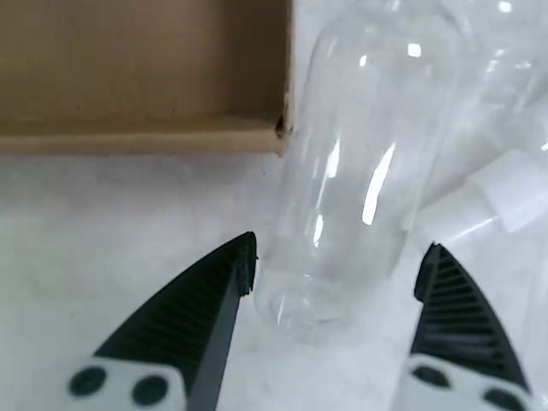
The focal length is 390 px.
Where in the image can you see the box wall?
[137, 136]

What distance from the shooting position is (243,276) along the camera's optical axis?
125mm

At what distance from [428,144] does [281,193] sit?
0.059 metres

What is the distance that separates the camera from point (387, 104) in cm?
14.3

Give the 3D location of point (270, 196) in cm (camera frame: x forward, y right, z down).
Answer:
(15.6, -0.4, -0.4)

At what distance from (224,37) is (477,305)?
0.122 meters

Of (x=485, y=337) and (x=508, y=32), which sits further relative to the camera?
(x=508, y=32)

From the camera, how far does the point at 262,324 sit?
0.559ft

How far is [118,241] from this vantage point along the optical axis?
0.543 ft

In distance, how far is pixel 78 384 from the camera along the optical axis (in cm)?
7.2

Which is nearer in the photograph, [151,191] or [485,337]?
[485,337]

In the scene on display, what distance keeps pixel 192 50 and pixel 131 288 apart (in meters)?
0.103

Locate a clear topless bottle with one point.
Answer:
[359, 170]

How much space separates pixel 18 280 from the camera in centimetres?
17.0

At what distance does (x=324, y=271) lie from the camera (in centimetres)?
16.1

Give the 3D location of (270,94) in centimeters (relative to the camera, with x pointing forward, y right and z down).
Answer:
(14.8, -0.4, -4.3)

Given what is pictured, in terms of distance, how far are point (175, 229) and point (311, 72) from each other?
0.274 feet

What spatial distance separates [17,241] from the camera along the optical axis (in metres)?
0.166
